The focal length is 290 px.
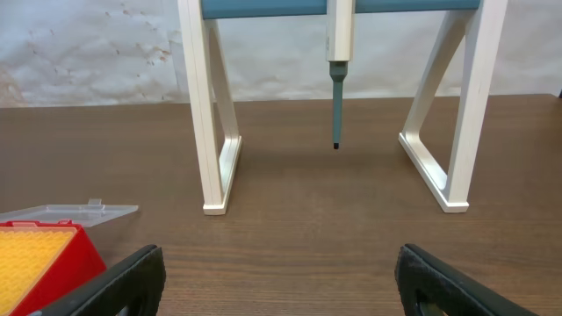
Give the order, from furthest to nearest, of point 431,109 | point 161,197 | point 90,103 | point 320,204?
point 90,103
point 431,109
point 161,197
point 320,204

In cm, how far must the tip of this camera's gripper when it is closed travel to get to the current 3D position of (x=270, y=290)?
19.0

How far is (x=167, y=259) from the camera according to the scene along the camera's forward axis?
0.981 feet

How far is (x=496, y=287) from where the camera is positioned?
0.847 ft

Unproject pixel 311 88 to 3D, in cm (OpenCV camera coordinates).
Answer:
(6.9, -15.3, 61.4)

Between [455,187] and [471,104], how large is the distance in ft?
0.311

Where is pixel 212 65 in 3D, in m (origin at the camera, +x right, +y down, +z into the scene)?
(-0.085, -0.121, 0.366)

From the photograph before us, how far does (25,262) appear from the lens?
233mm

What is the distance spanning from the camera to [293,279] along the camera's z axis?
0.274 metres

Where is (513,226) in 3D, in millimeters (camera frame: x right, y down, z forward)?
(259, 73, 316)

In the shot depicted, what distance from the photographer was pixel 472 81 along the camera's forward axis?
286mm

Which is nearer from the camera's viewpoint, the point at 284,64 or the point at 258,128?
the point at 258,128

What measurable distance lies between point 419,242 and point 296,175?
0.572 ft

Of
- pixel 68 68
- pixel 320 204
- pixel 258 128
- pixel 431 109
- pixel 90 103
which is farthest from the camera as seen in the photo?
pixel 90 103

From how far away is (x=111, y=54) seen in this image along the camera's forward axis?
22.95 inches

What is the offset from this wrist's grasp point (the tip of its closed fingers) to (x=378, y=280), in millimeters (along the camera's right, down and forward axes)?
(94, 79, 172)

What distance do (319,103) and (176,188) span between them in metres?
0.345

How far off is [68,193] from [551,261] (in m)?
0.571

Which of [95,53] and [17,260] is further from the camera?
[95,53]

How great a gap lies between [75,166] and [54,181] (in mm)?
38

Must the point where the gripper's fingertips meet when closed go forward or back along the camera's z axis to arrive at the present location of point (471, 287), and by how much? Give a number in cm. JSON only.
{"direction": "back", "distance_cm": 3.2}

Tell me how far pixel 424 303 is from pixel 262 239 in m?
0.246

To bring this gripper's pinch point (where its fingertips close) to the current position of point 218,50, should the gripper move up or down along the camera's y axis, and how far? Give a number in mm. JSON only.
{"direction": "up", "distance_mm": 167}

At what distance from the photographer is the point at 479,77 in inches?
11.20

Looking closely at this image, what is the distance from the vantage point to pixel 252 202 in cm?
36.6

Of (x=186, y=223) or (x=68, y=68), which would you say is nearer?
(x=186, y=223)

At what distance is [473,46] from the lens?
0.910 ft
